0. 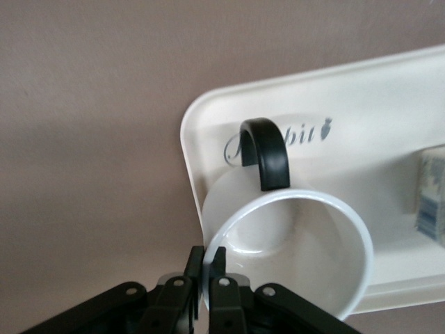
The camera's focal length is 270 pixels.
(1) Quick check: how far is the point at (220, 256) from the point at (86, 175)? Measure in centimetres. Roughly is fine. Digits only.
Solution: 14
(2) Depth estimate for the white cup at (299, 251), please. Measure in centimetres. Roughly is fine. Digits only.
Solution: 21
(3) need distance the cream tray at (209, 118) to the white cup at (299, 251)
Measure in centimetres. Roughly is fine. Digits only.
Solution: 12
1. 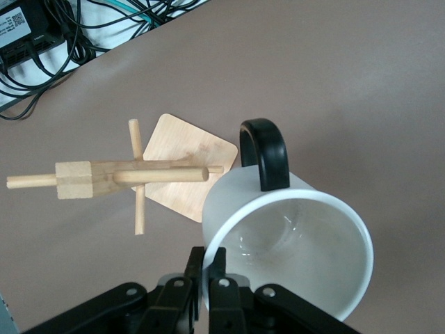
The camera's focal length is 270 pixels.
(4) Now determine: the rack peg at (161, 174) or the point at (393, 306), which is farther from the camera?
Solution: point at (393, 306)
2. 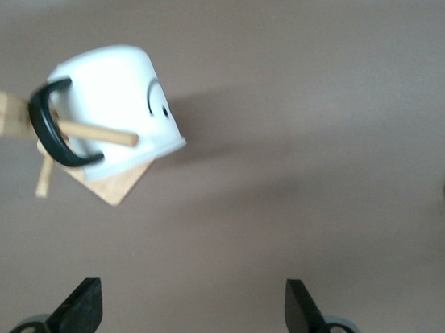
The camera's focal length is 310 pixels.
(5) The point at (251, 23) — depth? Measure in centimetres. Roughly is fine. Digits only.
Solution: 54
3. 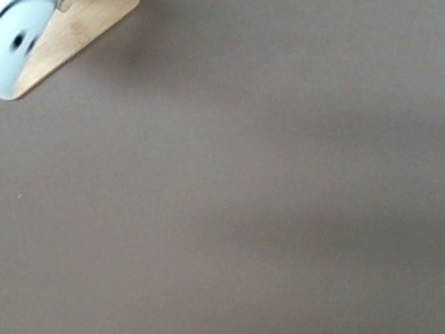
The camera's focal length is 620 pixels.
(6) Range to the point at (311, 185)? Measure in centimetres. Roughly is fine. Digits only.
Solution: 58
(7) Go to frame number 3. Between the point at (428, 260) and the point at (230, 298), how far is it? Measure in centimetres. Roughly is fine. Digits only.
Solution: 19
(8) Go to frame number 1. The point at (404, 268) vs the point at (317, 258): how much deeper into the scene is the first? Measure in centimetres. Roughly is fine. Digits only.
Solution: 30
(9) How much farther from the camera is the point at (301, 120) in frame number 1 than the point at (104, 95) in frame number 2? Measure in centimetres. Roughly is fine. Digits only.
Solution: 27
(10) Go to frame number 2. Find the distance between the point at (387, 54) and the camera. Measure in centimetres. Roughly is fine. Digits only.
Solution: 58
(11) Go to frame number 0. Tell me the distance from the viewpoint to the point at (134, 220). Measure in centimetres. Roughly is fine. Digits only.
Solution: 24
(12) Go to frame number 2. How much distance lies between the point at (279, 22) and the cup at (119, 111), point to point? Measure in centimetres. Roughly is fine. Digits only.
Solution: 42
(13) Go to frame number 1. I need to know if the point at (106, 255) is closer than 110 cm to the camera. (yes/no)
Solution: yes
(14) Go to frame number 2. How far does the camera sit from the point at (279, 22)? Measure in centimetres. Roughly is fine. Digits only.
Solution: 55
